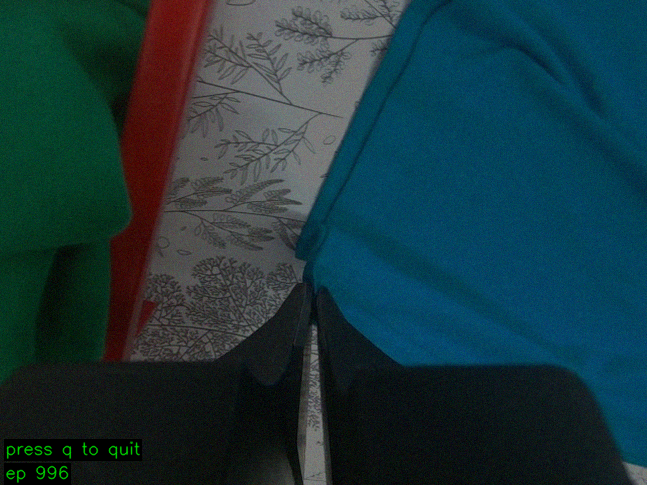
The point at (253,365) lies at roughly 75mm from the camera.
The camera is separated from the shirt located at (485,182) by 199mm.
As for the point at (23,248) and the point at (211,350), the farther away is the point at (211,350).
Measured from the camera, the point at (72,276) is 93mm away.
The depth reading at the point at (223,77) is 176mm.
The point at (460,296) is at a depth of 214mm.
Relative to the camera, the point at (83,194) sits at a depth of 77mm.
